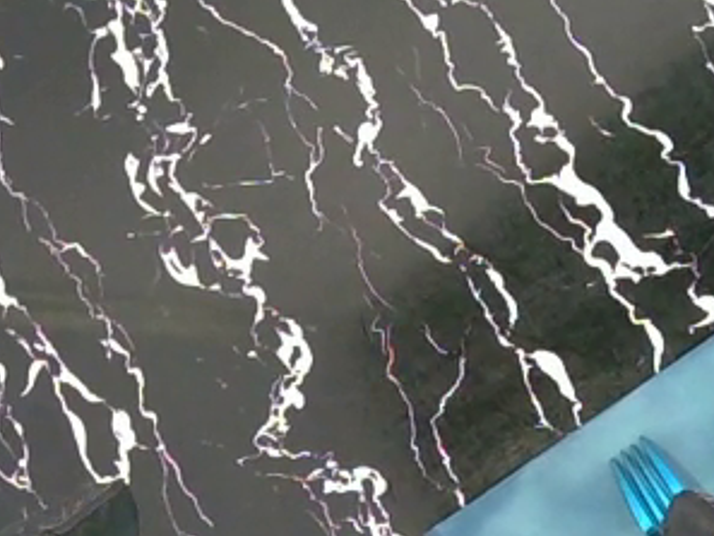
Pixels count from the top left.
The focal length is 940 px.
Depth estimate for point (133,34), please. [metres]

0.502 m

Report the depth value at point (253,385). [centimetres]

45.7 cm

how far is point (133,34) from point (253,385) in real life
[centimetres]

19.1 cm

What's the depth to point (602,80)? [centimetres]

40.5 cm

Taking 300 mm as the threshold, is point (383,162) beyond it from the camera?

yes

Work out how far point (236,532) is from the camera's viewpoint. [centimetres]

45.4 cm

